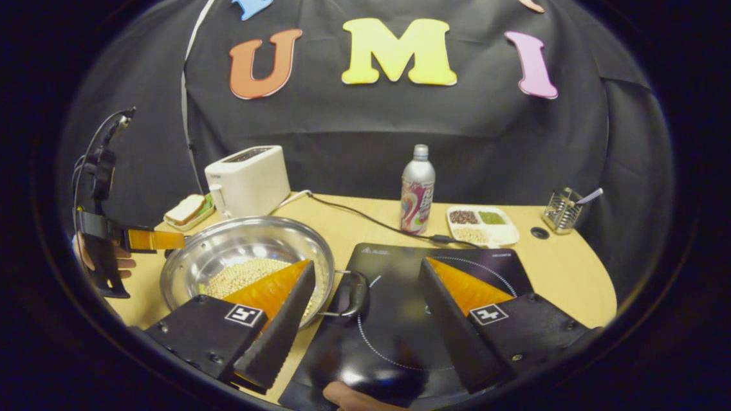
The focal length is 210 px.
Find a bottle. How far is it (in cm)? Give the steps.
Position in the image: (417, 189)
Edge pixels: (401, 188), (433, 190)
Span in the image = sqrt((433 - 401)**2 + (190 - 188)**2) = 32 px
Actual span ~ 6.4 cm
Depth = focal length * actual span / span in the image = 210 * 6.4 / 32 = 42.0 cm
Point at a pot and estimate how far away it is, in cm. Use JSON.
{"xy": [240, 226], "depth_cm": 31.7}
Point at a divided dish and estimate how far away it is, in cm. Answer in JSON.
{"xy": [481, 224], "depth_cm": 41.3}
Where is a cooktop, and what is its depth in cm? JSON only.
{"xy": [401, 327], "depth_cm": 17.2}
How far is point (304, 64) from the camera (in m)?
0.569
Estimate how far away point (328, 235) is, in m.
0.426
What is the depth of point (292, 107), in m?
0.632
